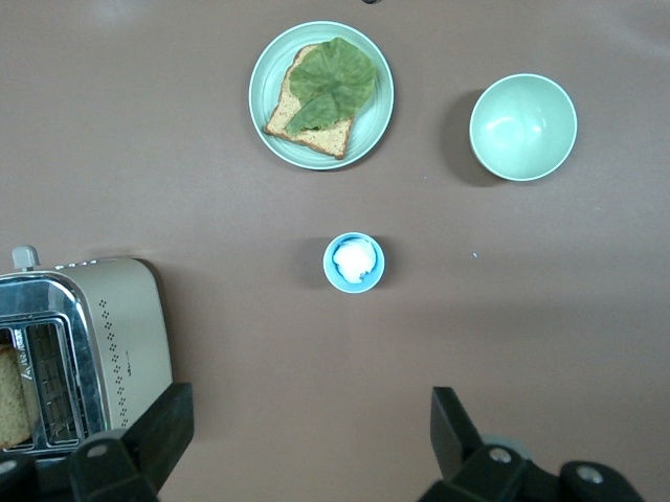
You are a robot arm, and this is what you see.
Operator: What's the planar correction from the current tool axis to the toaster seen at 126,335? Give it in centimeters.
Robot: Shift 25.7cm left and 6.8cm down.
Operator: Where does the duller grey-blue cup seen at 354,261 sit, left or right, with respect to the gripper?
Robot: Going by the photo, right.
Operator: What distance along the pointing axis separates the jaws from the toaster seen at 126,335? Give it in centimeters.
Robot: Looks like 33.7cm.
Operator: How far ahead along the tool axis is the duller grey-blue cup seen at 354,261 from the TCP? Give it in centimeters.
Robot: That'd be 40.3cm.
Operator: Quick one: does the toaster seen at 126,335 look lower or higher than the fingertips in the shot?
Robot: In the shot, the toaster seen at 126,335 appears higher than the fingertips.
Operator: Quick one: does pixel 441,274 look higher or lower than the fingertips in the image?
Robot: Pixel 441,274 is higher in the image.
